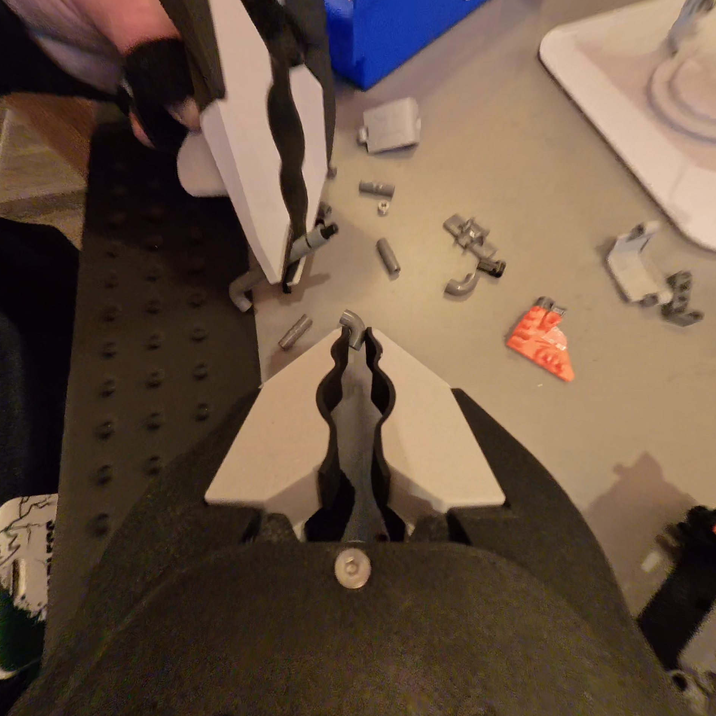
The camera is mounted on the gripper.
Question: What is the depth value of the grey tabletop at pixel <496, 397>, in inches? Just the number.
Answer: 6.7

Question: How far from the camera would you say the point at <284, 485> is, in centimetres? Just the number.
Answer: 6.5

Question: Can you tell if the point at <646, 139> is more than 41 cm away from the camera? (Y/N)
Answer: N

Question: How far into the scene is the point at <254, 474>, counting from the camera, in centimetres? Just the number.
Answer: 6.8

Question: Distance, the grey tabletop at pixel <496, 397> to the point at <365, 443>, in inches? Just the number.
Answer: 3.0

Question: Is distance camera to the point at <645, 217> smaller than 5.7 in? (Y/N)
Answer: N

